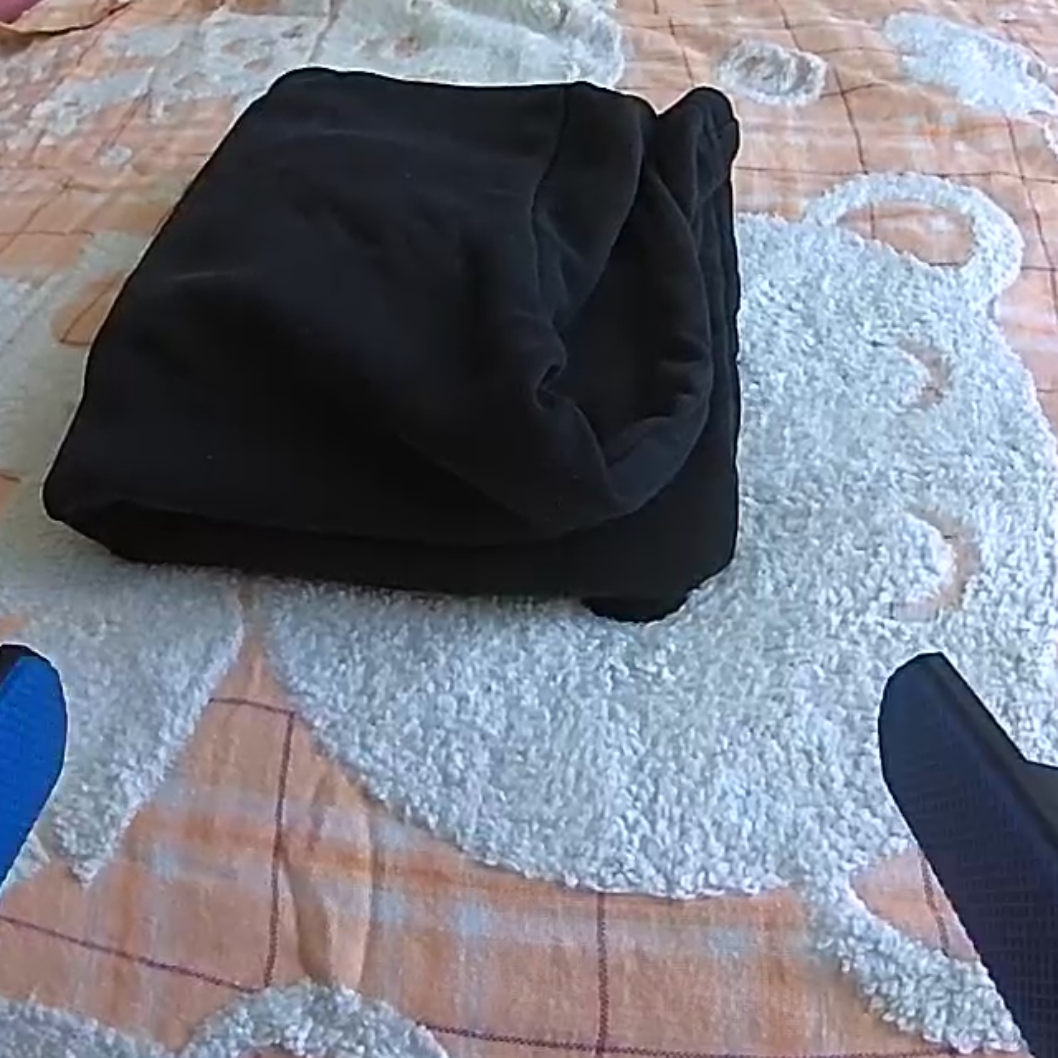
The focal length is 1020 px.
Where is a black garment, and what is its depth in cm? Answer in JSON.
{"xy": [430, 334], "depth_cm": 28.2}
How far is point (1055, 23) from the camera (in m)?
0.558
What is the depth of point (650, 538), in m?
0.274
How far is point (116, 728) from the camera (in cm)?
26.1
